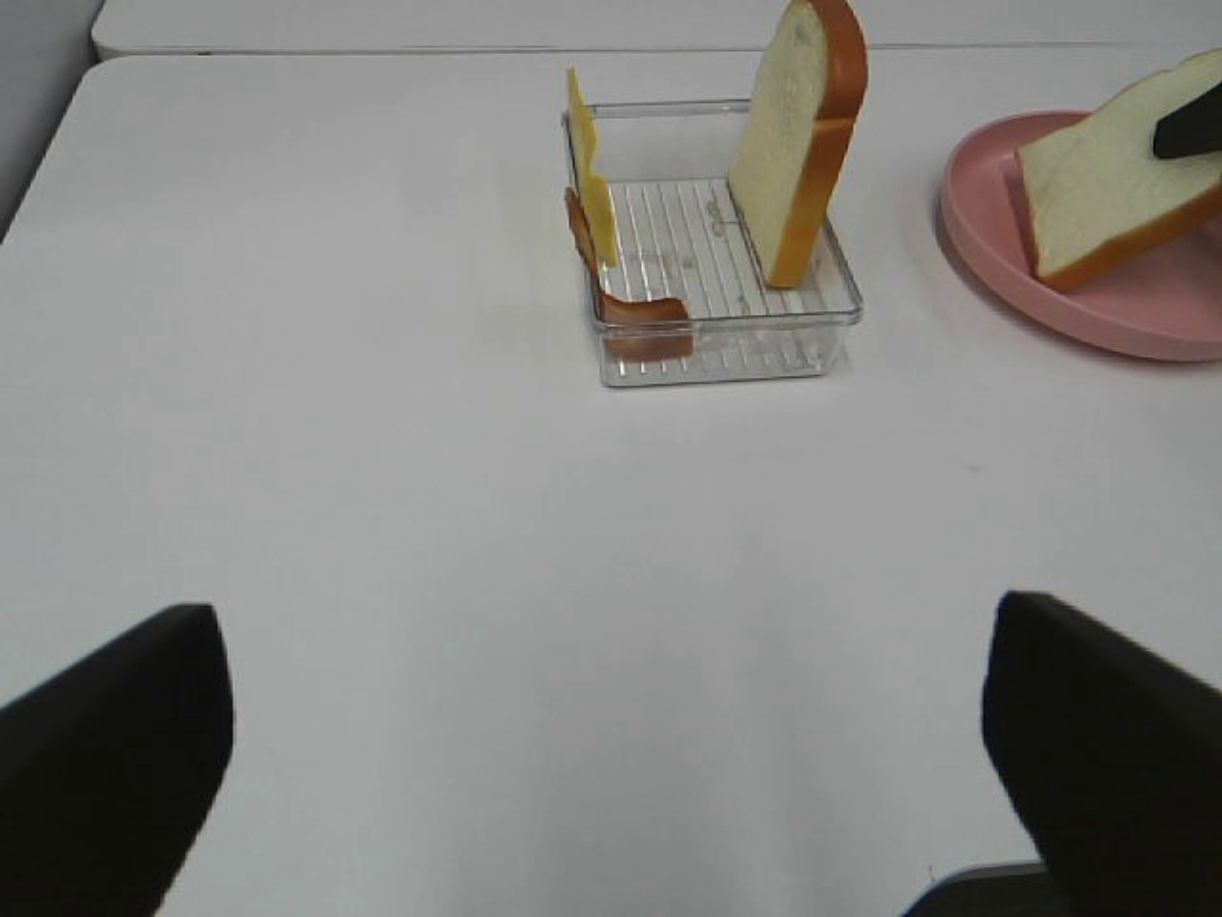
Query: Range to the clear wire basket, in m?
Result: 0.569 m
